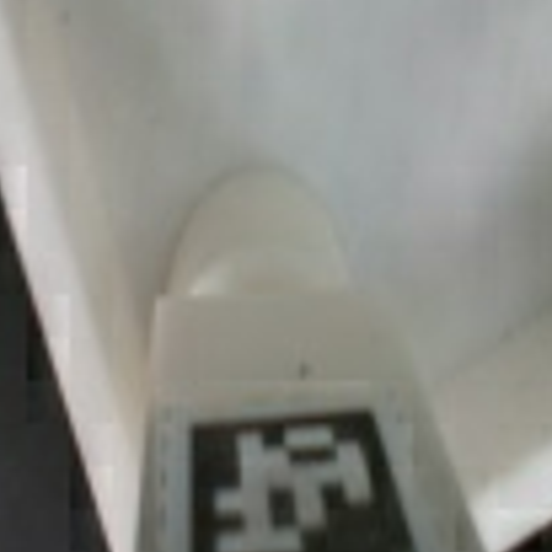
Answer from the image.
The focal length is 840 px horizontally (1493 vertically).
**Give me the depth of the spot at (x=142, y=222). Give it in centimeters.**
~14.2cm.

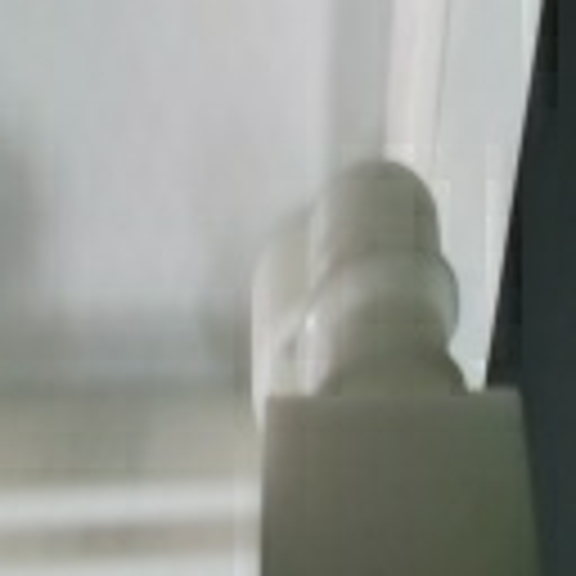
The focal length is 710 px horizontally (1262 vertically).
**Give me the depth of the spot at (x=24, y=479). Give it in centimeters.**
~19.7cm.

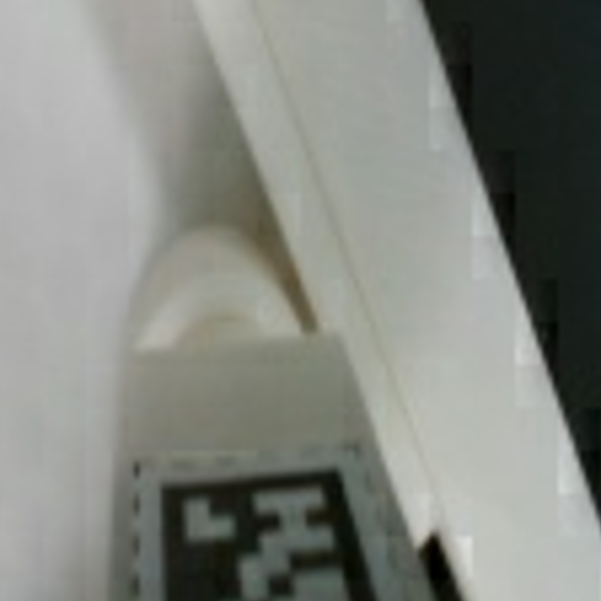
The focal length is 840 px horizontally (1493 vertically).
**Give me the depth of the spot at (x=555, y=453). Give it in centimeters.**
~14.0cm.

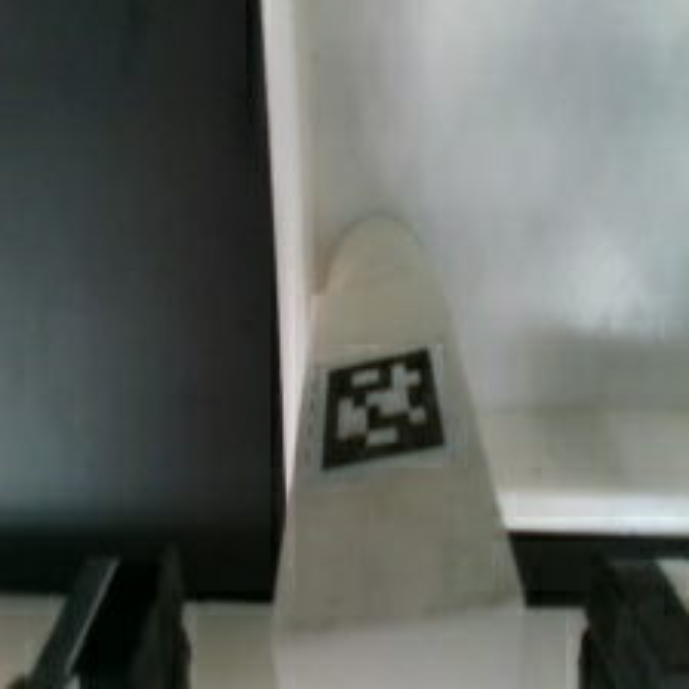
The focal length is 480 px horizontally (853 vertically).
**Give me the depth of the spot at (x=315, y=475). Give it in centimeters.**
~8.0cm.

